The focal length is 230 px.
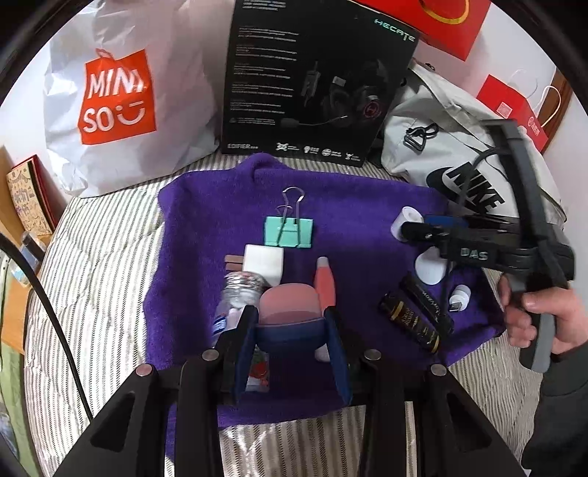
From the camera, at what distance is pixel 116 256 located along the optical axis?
173mm

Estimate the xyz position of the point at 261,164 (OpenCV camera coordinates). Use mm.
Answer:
(-29, -91, 214)

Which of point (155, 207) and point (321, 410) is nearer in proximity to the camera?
point (321, 410)

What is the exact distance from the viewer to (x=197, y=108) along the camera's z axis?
190mm

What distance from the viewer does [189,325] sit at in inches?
5.54

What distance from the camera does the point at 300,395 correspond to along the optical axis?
0.14 metres

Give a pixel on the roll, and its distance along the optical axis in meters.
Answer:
[404, 220], 0.221 meters

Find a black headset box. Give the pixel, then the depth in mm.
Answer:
(312, 81), 198 mm

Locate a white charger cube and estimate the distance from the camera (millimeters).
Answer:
(264, 262), 163 millimeters

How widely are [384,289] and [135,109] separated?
27.9 cm

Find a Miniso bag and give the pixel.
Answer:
[121,95]

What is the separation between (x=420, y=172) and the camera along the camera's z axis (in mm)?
270

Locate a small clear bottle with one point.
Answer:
(239, 290)

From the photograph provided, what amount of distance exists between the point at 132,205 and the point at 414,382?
28.5 centimetres

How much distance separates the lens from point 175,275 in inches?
5.78

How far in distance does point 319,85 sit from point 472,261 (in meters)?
0.23

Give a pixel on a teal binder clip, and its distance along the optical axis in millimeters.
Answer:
[289, 229], 198 millimeters

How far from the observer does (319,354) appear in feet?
0.50

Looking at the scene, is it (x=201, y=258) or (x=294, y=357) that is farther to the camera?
(x=201, y=258)

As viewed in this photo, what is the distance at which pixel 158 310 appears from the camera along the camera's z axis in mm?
124

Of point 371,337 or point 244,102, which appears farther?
point 244,102

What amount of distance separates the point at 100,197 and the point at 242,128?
0.20 meters

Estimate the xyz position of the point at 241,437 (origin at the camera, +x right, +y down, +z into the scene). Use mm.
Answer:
(-34, 129, 119)
